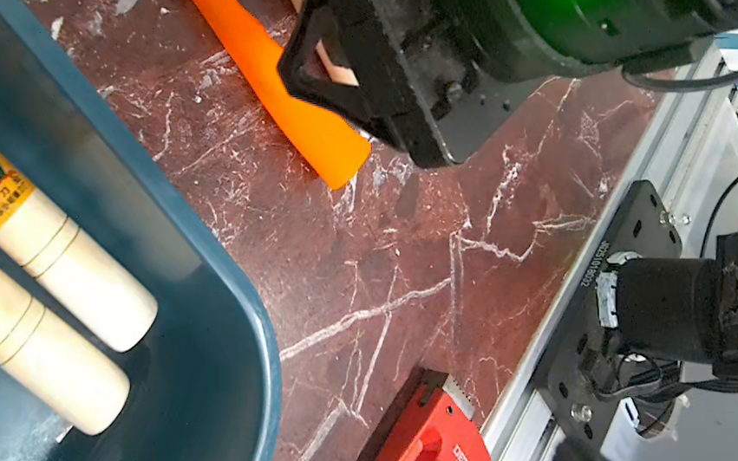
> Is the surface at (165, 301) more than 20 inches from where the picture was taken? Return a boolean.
False
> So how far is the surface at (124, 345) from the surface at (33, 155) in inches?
Roughly 3.0 inches
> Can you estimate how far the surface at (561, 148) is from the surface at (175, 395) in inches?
Roughly 13.2 inches
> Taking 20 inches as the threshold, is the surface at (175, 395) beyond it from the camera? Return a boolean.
False
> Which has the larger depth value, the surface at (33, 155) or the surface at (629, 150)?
The surface at (629, 150)
